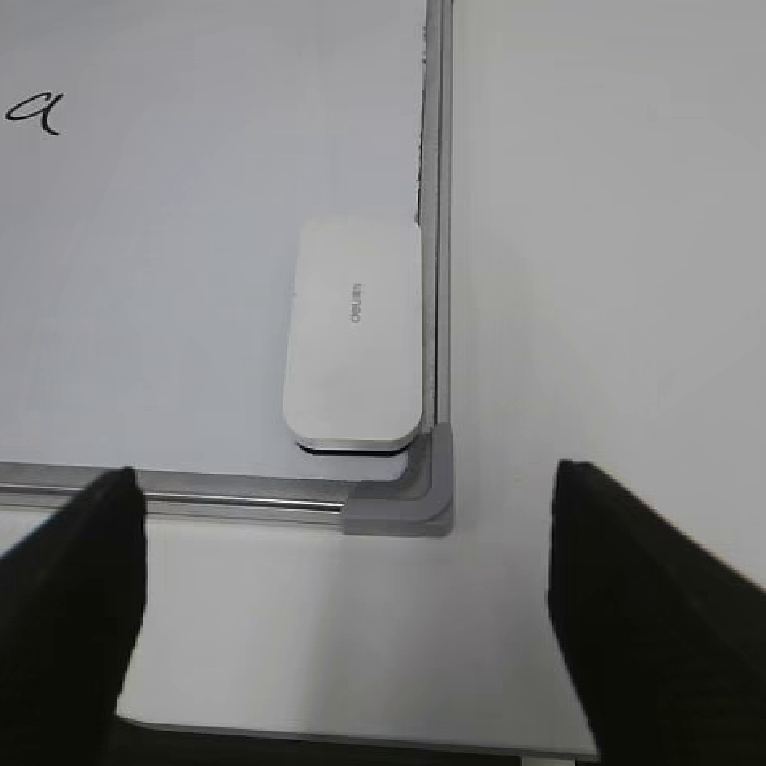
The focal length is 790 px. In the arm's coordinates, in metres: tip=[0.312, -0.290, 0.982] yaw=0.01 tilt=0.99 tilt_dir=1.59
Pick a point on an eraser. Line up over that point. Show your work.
Eraser: pixel (352, 330)
Going straight down, the gripper lands at: (344, 721)
Error right in the image ≈ 0.006 m
Error up in the image ≈ 0.160 m
Image right, in the arm's axes = (cos(yaw), sin(yaw)) = (cos(0.01), sin(0.01)) = (1.000, 0.010)
Image up, in the arm's axes = (-sin(yaw), cos(yaw)) = (-0.010, 1.000)
Move = error right * image right + error up * image up = 0.006 * (1.000, 0.010) + 0.160 * (-0.010, 1.000) = (0.004, 0.160) m
Target = tip + move = (0.312, -0.290) + (0.004, 0.160) = (0.316, -0.130) m
Distance to move = sqrt(0.004^2 + 0.160^2) = 0.160 m
Lined up to begin with (within 0.02 m)? 0.160 >= 0.02, so no
